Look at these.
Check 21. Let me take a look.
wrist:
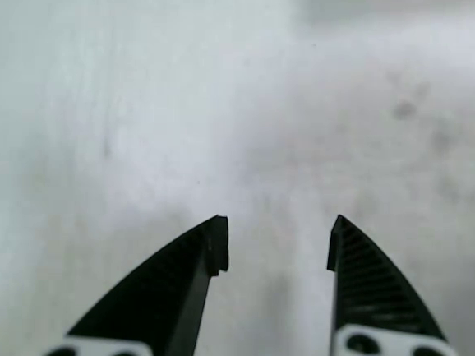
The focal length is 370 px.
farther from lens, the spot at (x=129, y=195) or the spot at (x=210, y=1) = The spot at (x=210, y=1).
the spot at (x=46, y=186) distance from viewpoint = 0.179 m.
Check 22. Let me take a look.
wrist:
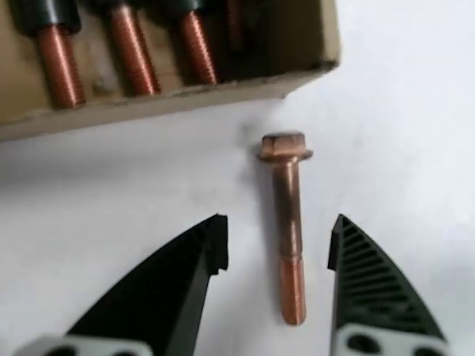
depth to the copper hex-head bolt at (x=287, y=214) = 0.144 m.
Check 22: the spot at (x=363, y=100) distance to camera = 0.153 m.
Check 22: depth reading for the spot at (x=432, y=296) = 0.163 m.
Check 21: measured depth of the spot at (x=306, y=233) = 0.151 m.
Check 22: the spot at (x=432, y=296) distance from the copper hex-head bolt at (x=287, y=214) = 0.078 m.
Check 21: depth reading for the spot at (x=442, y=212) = 0.145 m.
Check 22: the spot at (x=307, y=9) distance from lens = 0.098 m.
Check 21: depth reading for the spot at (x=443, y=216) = 0.144 m.
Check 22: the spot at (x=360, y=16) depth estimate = 0.149 m.
